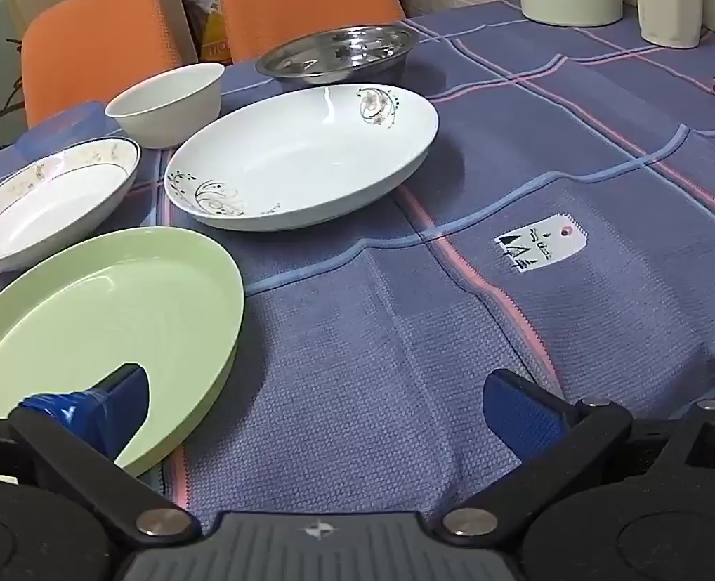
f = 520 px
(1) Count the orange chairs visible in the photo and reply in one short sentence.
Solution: There are two orange chairs.
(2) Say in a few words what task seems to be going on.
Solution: Handling dishes on a table
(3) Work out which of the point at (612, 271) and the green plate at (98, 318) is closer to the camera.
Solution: the point at (612, 271)
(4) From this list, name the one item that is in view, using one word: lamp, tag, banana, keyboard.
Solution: Tag
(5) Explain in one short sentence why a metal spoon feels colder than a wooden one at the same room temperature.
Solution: Metal conducts heat away from your hand faster than wood does.
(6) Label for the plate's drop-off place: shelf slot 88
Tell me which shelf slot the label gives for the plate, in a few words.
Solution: Shelf slot 88
